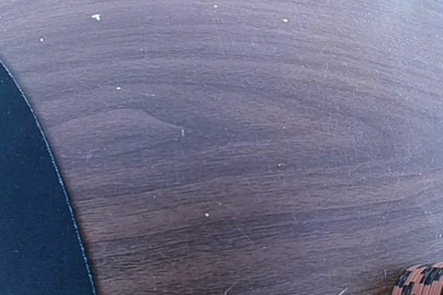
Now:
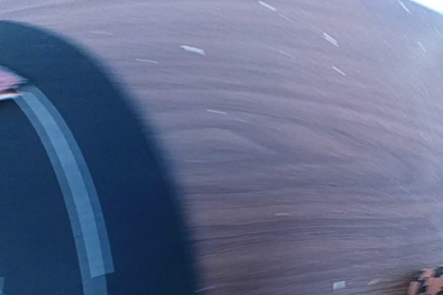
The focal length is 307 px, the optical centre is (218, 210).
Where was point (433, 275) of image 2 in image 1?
[423, 281]
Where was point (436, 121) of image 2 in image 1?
[416, 76]
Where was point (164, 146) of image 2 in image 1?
[53, 142]
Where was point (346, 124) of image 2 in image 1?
[297, 85]
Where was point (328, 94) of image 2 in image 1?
[272, 49]
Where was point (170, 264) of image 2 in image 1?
[64, 294]
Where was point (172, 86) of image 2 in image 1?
[68, 65]
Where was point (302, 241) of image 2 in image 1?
[237, 249]
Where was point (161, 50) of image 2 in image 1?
[60, 24]
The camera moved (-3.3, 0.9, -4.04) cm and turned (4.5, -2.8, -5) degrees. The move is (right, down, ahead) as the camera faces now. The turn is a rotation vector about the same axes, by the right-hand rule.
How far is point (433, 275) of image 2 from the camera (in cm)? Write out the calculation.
In image 1: (423, 281)
Lens distortion: too large to triangulate
Depth by eye ≈ 14.3 cm
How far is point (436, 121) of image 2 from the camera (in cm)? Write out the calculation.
In image 1: (416, 76)
Lens distortion: too large to triangulate
Depth by eye ≈ 20.2 cm
